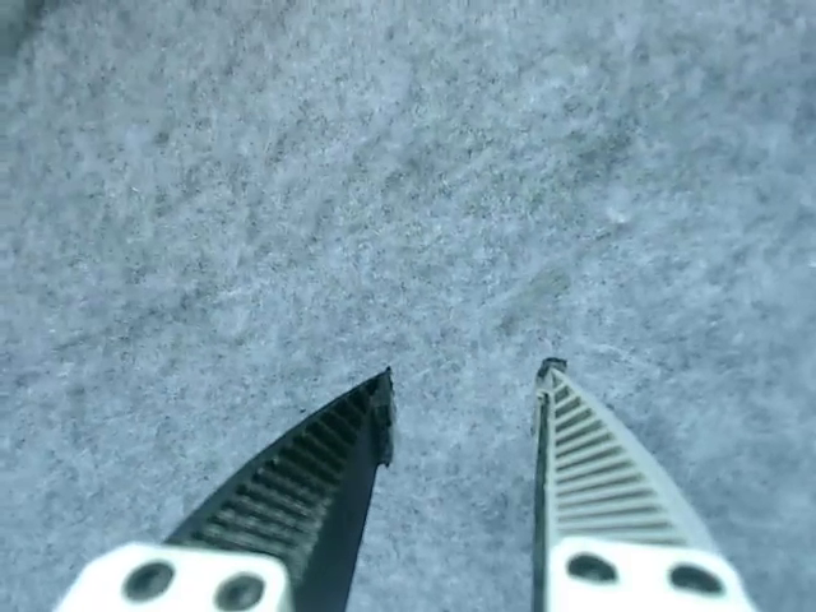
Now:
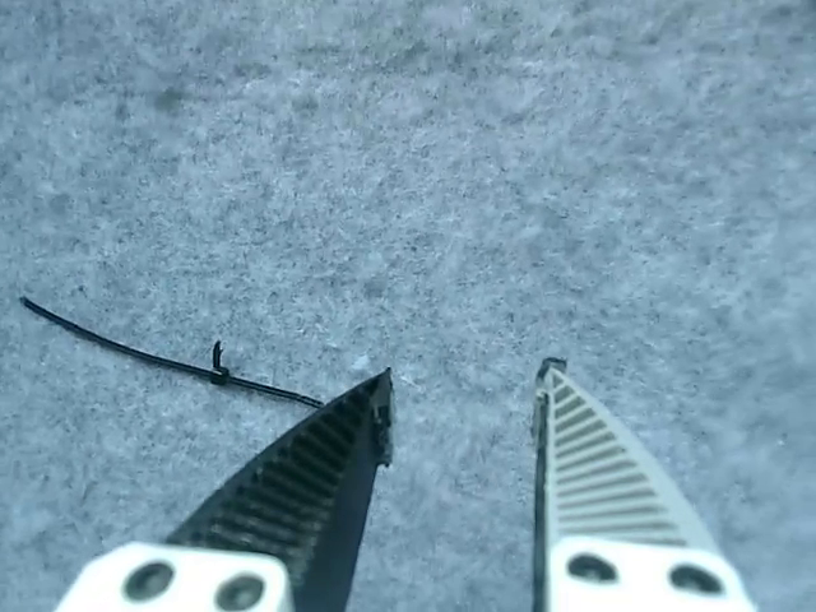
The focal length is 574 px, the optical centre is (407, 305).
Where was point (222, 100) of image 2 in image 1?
[15, 408]
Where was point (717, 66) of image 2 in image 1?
[372, 244]
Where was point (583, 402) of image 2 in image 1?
on the gripper
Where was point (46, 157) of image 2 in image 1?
out of view
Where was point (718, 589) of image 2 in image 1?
on the gripper
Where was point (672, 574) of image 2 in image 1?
on the gripper
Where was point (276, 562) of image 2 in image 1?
on the gripper
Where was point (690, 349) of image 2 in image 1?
[454, 482]
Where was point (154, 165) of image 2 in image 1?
out of view
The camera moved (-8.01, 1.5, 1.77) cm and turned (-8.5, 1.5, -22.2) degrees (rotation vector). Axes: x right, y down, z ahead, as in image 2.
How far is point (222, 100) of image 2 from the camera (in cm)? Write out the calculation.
Match in image 1: (15, 408)
Lens distortion: small
Without the rotation = (15, 408) rotated by (8.5, -1.5, 22.2) degrees = (-3, 164)
Shift in x = -3 - 222 = -225 px
Pixels from centre = -3 - 407 = -410 px
Depth = (focal length · move right - pixels from centre · move ahead) / shift = (574 · (-8.01) - (-410) · 1.77) / (-225) = (-4597.74 - (-725.7)) / (-225) = -3872.04 / (-225) = 17.2 cm
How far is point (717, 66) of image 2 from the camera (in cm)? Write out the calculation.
Match in image 1: (372, 244)
Lens distortion: small
Without the rotation = (372, 244) rotated by (8.5, -1.5, 22.2) degrees = (399, 146)
Shift in x = 399 - 717 = -318 px
Pixels from centre = 399 - 407 = -8 px
Depth = (focal length · move right - pixels from centre · move ahead) / shift = (574 · (-8.01) - (-8) · 1.77) / (-318) = (-4597.74 - (-14.16)) / (-318) = -4583.58 / (-318) = 14.4 cm
